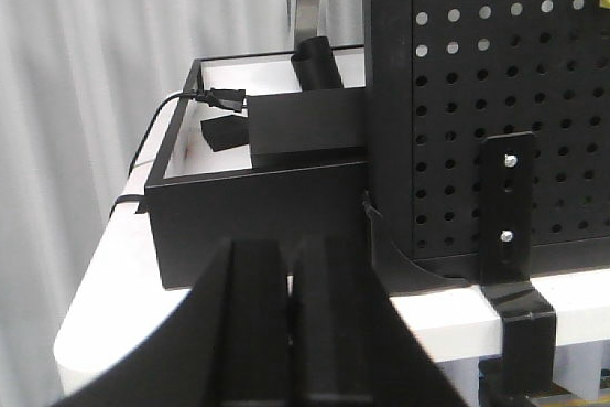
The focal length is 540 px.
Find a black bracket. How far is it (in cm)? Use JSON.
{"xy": [521, 374], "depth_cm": 30.5}
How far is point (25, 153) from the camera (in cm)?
99.6
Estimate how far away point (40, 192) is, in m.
1.014
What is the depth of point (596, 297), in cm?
31.2
